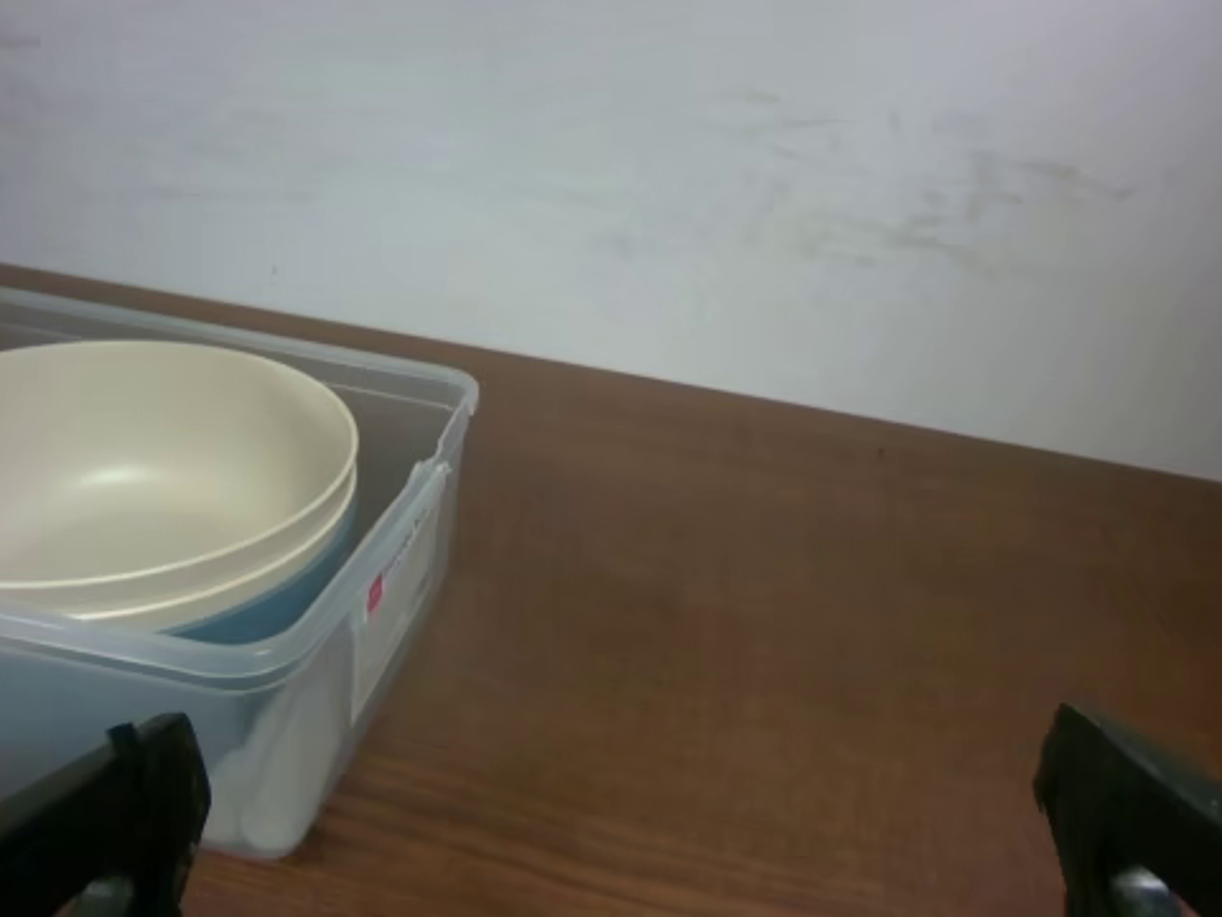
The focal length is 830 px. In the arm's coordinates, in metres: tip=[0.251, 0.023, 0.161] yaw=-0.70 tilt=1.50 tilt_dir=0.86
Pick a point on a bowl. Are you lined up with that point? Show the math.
Bowl: pixel (77, 480)
Spot straight below the gripper: below the picture
Offset right in the picture: about -0.213 m
Offset up in the picture: about 0.235 m
Picture right, in the arm's axes = (cos(yaw), sin(yaw)) = (cos(-0.70), sin(-0.70)) = (0.765, -0.644)
Picture up, in the arm's axes = (-sin(yaw), cos(yaw)) = (0.644, 0.765)
Move = offset right * picture right + offset up * picture up = -0.213 * (0.765, -0.644) + 0.235 * (0.644, 0.765) = (-0.012, 0.317) m
Target = tip + move = (0.251, 0.023) + (-0.012, 0.317) = (0.239, 0.340) m
Length of the move = sqrt((-0.012)^2 + 0.317^2) = 0.317 m
Lined up (within 0.02 m)? 0.317 >= 0.02, so no
